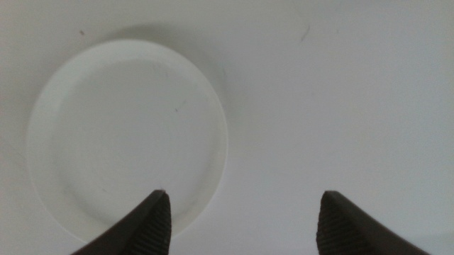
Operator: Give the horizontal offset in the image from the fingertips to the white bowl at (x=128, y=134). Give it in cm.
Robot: The left/right gap between the gripper fingers and the white bowl at (x=128, y=134) measures 9.6cm left.
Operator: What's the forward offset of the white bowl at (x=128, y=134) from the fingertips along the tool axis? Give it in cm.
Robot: Counting only the direction the gripper points, the white bowl at (x=128, y=134) is ahead of the jaw tips by 17.2cm.
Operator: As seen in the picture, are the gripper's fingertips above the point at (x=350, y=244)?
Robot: Yes.
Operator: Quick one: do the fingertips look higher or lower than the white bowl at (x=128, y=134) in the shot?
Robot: In the shot, the fingertips appear lower than the white bowl at (x=128, y=134).
